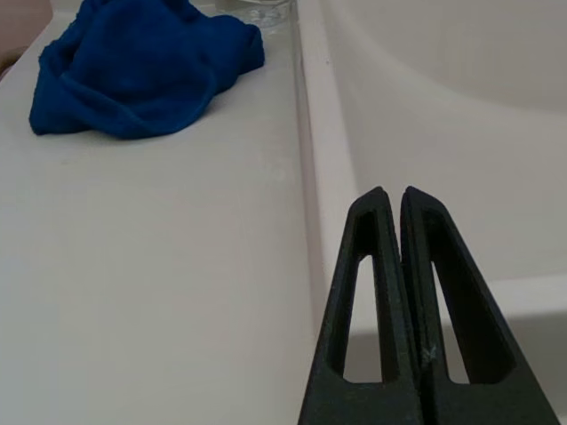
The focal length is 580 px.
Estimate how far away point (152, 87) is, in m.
0.358
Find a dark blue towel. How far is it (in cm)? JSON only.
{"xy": [139, 64], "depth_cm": 35.1}
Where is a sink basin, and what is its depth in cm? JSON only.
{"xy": [510, 93], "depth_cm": 46.8}
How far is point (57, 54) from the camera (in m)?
0.346
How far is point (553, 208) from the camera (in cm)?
39.1
